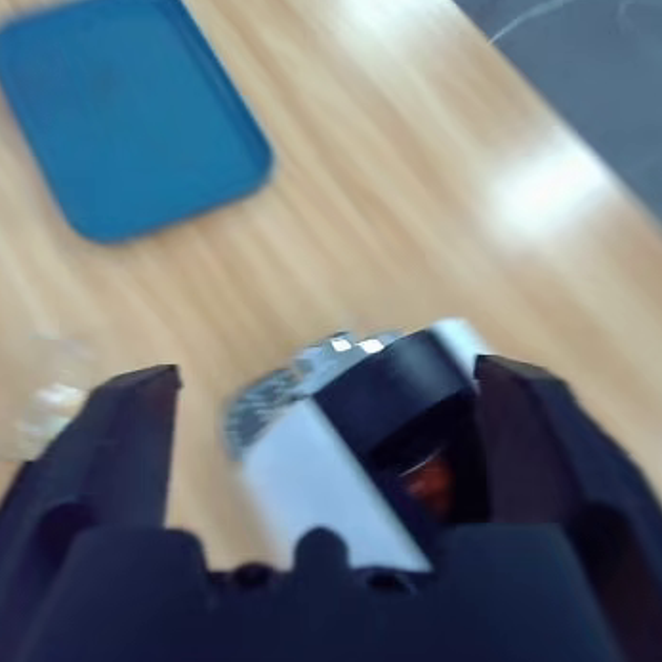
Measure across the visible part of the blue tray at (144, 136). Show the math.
Real span ~ 17.1 cm
Opposite edges: (34, 153), (220, 63)
Span in the image = sqrt((220 - 34)**2 + (153 - 63)**2) = 207 px
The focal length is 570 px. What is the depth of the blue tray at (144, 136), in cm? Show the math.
Distance from the camera = focal length * real span / span in the image = 570 * 17.1 / 207 = 47.1 cm
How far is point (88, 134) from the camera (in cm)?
45.2
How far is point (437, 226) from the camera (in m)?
0.462
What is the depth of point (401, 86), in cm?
50.6
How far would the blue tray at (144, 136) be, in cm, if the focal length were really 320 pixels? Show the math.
Distance from the camera = focal length * real span / span in the image = 320 * 17.1 / 207 = 26.4 cm
